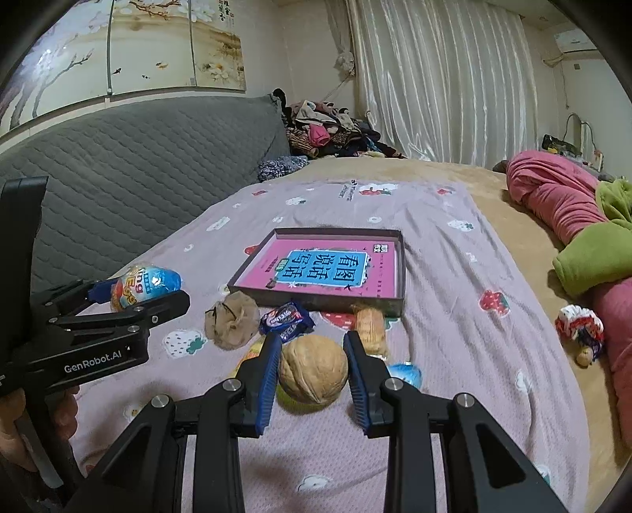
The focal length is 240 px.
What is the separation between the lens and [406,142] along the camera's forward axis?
2.09 meters

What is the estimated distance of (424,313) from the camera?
13.17 inches

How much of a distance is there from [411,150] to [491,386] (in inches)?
96.83

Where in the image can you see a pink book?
(324,270)

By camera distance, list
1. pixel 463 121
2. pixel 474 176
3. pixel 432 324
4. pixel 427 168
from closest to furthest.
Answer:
pixel 432 324 < pixel 474 176 < pixel 427 168 < pixel 463 121

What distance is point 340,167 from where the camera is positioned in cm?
132.6

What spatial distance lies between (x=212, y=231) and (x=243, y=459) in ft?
2.14

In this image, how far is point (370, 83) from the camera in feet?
6.30

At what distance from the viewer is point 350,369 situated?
0.10m

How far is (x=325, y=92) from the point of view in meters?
2.15

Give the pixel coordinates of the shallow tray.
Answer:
(399,272)

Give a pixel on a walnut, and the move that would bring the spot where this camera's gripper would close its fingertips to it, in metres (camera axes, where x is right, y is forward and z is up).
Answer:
(312, 374), offset (-0.002, -0.035, -0.004)

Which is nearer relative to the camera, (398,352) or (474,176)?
(398,352)

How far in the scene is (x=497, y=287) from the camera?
347 mm

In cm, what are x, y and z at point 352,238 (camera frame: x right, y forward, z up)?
(8.9, 55.0, 8.5)

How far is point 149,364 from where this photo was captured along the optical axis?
11.88 inches

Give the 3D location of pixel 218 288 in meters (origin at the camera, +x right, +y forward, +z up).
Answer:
(-0.191, 0.461, -0.025)

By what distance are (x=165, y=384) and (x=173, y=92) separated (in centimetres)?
143.6

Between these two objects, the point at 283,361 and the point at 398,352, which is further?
the point at 398,352

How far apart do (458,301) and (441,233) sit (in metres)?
0.24
